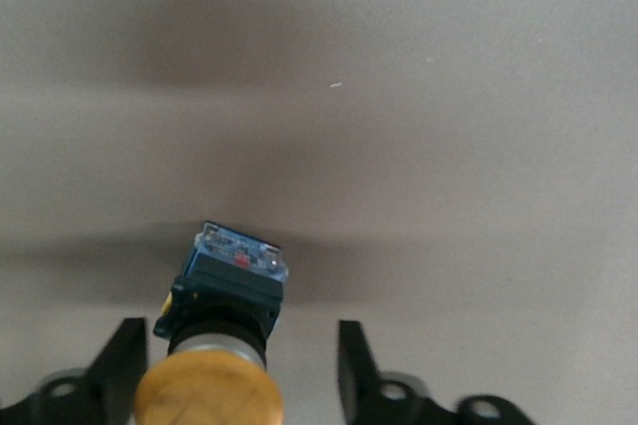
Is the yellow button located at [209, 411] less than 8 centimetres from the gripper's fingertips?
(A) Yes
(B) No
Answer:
A
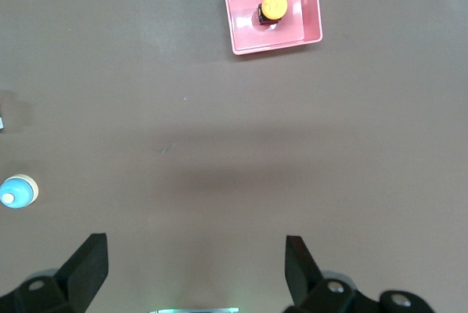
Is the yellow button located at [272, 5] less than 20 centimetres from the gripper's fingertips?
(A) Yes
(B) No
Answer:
B
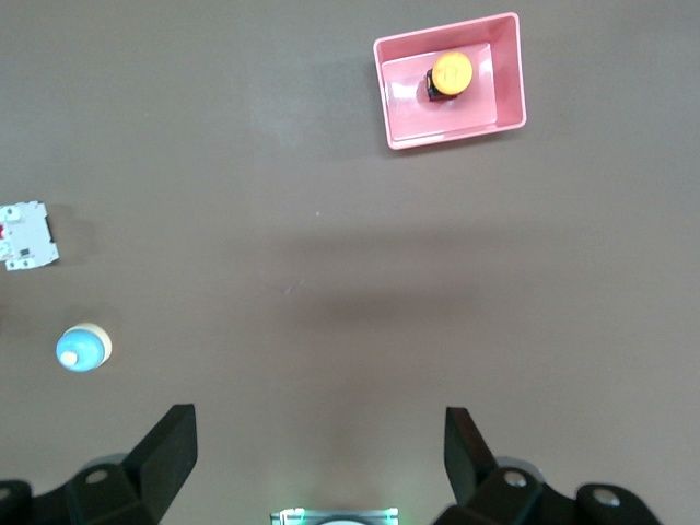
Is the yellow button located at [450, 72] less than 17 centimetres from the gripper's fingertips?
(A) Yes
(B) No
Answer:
B
